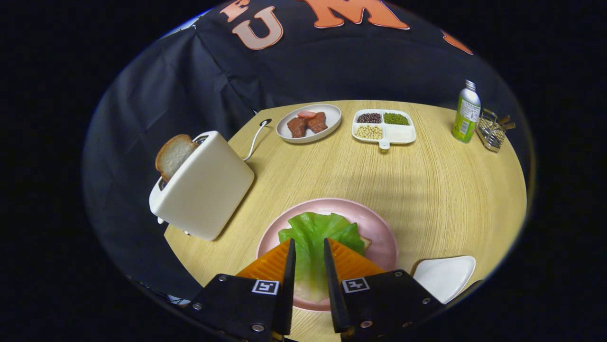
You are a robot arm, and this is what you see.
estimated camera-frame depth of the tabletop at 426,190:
21.8 cm
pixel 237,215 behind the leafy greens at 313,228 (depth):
11.1 cm
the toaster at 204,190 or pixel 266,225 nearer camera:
the toaster at 204,190
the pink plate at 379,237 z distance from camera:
18.4 cm
